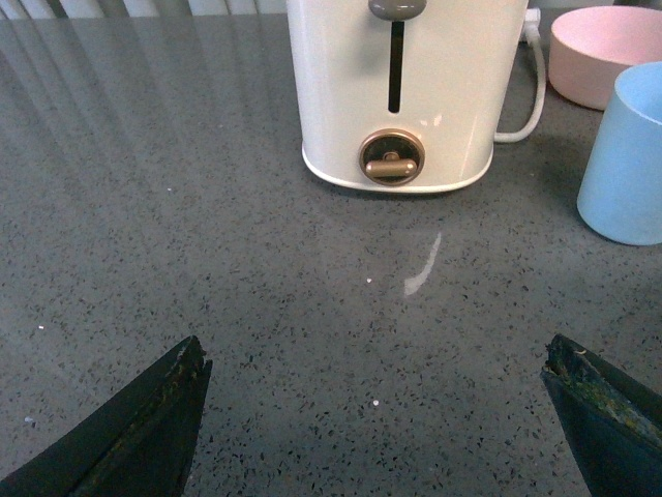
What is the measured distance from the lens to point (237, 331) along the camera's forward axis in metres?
0.226

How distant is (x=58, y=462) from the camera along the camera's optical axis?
6.3 centimetres

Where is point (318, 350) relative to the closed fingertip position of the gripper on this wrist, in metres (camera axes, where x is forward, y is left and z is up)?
(0.113, 0.015, -0.029)

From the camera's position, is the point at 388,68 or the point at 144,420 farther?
the point at 388,68

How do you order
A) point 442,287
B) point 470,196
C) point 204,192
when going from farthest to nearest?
point 204,192
point 470,196
point 442,287

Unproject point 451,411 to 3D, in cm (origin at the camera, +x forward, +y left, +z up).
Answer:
(18.9, -5.6, -7.2)

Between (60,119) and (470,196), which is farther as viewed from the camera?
(60,119)

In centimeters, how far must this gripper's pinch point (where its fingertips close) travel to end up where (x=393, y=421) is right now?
10.4

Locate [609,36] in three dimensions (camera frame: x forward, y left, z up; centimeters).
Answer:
(38.2, -26.1, 20.3)

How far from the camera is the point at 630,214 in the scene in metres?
0.233

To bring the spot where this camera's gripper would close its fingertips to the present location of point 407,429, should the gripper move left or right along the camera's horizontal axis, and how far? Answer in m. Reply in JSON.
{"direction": "right", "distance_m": 0.025}

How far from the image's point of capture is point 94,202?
1.026ft

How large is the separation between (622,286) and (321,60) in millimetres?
209

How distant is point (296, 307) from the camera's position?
0.770 feet

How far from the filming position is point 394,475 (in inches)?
6.79

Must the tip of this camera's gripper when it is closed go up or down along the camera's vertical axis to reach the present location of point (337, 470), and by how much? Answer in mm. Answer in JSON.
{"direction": "down", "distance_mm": 71}

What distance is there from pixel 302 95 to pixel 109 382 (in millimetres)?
191

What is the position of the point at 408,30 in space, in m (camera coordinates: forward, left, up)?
(0.199, -0.038, 0.109)

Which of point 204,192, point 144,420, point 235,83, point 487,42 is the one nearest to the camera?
point 144,420

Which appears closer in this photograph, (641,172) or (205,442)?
(205,442)

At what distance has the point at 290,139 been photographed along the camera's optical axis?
1.167 ft

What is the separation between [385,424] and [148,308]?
14.9cm

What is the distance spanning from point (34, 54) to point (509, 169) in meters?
0.596

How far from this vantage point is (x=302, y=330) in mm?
224

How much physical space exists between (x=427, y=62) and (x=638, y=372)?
18.4cm

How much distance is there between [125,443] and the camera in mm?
68

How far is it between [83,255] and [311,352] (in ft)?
0.573
